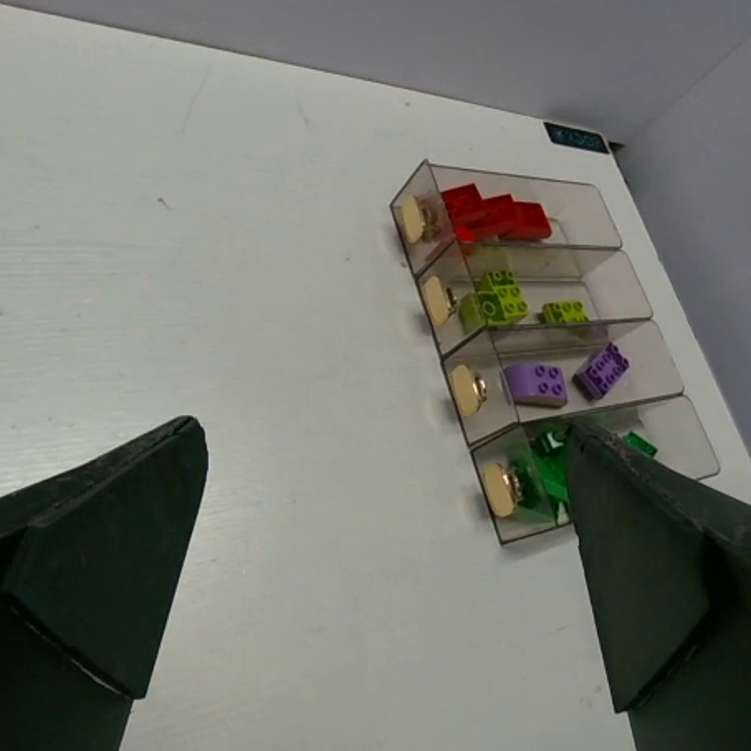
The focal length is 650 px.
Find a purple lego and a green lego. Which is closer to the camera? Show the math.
Purple lego: pixel (535, 382), depth ≈ 56.9 cm
Green lego: pixel (559, 308), depth ≈ 62.9 cm
Comparison: 56.9 < 62.9
Closer: purple lego
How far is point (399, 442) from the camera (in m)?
0.500
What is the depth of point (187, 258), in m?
0.472
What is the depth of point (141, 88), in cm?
51.3
